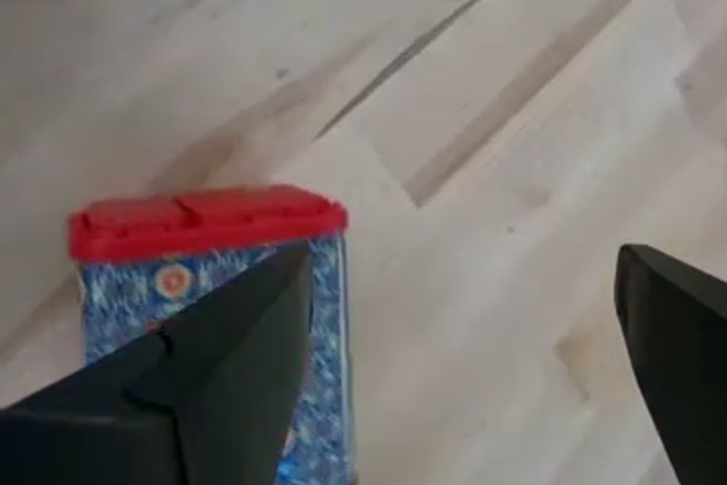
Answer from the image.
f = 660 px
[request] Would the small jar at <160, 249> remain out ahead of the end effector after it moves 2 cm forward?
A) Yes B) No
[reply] A) Yes
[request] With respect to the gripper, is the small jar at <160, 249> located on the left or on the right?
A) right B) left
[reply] B) left
